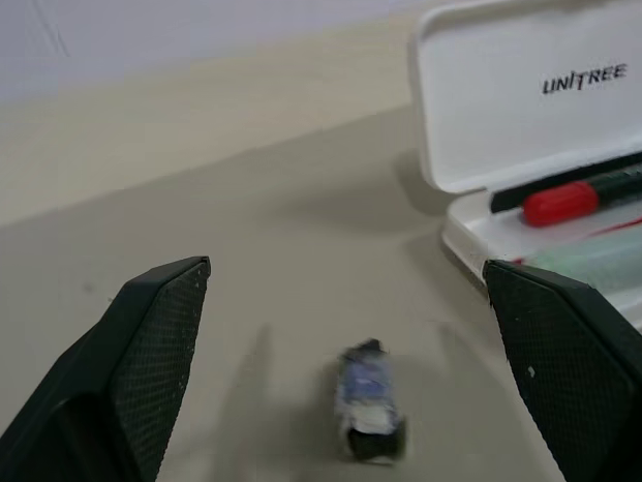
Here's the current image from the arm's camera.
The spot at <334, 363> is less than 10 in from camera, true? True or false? True.
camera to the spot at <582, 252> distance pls Around 175 mm.
